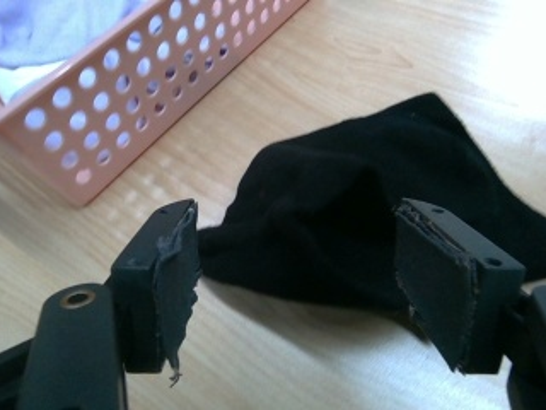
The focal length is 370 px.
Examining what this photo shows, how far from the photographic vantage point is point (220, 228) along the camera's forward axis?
0.627ft

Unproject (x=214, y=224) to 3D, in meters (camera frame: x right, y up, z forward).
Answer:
(-0.033, -0.011, 0.208)

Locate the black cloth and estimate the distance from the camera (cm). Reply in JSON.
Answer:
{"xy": [365, 187], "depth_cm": 17.5}

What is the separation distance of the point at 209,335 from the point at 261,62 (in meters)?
0.192

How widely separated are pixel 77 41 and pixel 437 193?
0.281 m

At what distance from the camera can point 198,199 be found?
0.711 feet

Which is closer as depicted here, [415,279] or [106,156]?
[415,279]

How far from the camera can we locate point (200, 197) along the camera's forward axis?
21.7 centimetres

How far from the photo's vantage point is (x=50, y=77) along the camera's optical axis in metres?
0.156

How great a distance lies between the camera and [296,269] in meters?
0.176

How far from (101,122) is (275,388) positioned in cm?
15.7

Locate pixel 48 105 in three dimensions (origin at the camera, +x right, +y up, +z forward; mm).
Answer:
(-99, 44, 161)

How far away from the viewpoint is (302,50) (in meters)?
0.274

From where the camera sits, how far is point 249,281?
182 millimetres

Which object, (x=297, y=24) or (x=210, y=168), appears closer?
(x=210, y=168)

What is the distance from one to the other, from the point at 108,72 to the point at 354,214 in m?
0.138

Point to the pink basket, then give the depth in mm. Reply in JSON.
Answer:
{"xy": [127, 110], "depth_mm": 202}

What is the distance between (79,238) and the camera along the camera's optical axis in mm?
208

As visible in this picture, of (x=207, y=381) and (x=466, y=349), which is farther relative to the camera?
(x=207, y=381)
